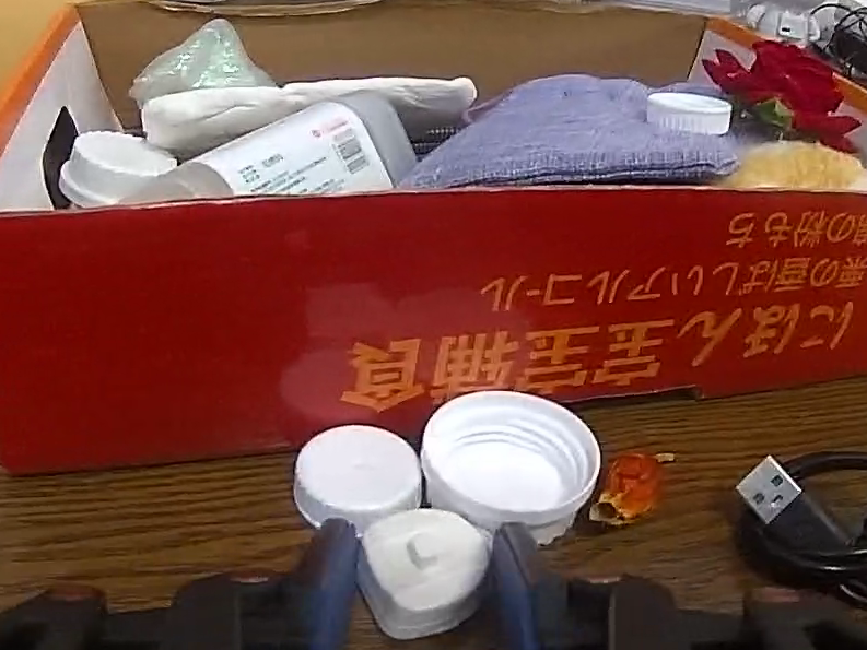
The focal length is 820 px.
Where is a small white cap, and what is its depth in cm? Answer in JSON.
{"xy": [423, 574], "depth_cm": 15.0}
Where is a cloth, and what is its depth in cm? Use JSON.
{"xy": [565, 148], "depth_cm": 24.2}
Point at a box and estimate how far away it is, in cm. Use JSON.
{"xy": [489, 311], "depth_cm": 18.8}
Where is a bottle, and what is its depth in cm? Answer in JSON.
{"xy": [270, 158], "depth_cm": 20.7}
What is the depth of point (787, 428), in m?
0.225
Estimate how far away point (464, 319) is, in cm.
18.7
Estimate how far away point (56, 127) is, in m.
0.248
